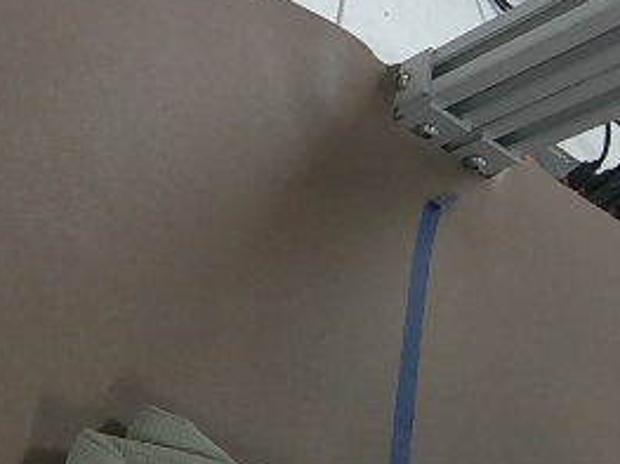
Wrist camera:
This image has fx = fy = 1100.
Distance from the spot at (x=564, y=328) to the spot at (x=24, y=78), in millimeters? About 298 mm
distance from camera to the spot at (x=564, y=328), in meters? About 0.558 m
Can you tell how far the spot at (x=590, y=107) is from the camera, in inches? About 19.2 in
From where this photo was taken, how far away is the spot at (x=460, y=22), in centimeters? About 76.7 cm
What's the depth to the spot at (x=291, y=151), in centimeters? About 47.0 cm
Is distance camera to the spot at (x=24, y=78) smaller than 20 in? Yes
